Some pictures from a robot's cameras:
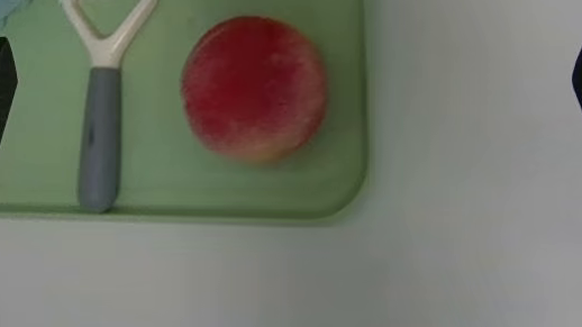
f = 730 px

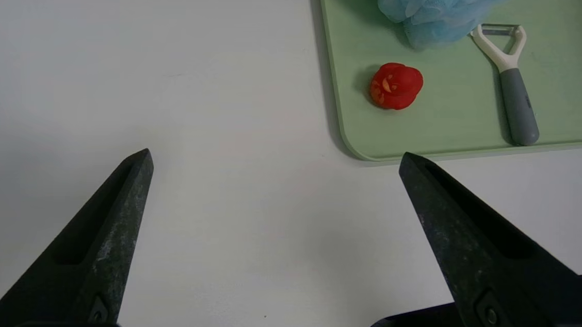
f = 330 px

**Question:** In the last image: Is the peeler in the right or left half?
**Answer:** right

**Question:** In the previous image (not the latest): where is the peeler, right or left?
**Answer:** left

